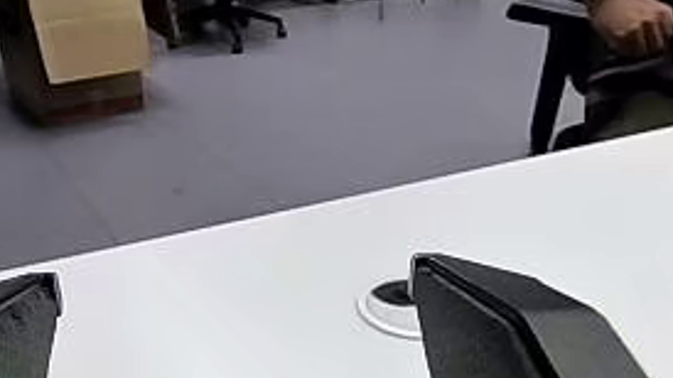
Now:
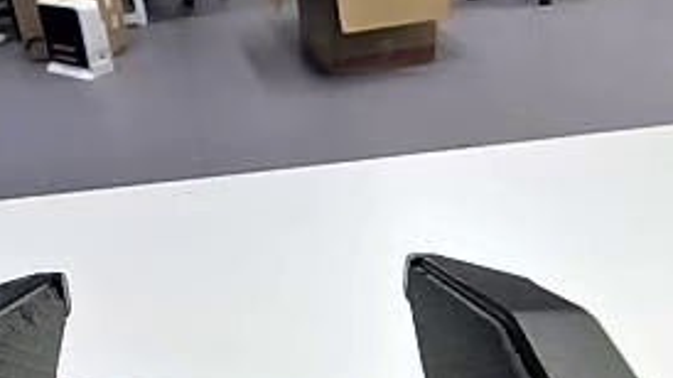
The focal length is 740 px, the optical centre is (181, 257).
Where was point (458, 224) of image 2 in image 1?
[132, 308]
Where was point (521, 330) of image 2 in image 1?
on the gripper
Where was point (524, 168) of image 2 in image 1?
[191, 241]
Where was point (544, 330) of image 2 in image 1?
on the gripper
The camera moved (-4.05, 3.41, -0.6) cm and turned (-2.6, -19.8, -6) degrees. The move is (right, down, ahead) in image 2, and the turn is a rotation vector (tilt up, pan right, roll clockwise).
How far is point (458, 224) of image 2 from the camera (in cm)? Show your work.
In image 1: (132, 308)
Lens distortion: small
With the camera's turn undone = (132, 308) rotated by (2.6, 19.8, 6) degrees = (389, 284)
Shift in x = 389 - 458 = -69 px
Pixels from centre = 389 - 181 = 208 px
Depth = (focal length · move right - pixels from centre · move ahead) / shift = (740 · (-4.05) - 208 · (-0.6)) / (-69) = (-2997 - (-124.8)) / (-69) = -2872.2 / (-69) = 41.6 cm
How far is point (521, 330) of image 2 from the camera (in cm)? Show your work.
In image 1: it moves with the camera, so can't triangulate
Estimated depth ≈ 7.0 cm
